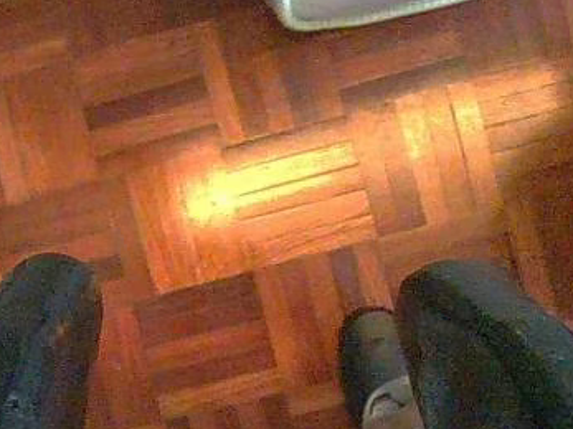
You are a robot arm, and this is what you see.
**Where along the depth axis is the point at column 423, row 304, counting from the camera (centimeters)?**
about 9.4 cm

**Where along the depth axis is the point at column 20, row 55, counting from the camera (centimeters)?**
about 65.9 cm

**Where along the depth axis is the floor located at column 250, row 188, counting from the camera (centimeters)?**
about 65.9 cm

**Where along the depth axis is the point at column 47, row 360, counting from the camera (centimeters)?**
about 6.8 cm

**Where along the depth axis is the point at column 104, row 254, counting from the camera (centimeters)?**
about 65.3 cm

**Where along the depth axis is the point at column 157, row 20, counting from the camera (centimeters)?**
about 65.9 cm

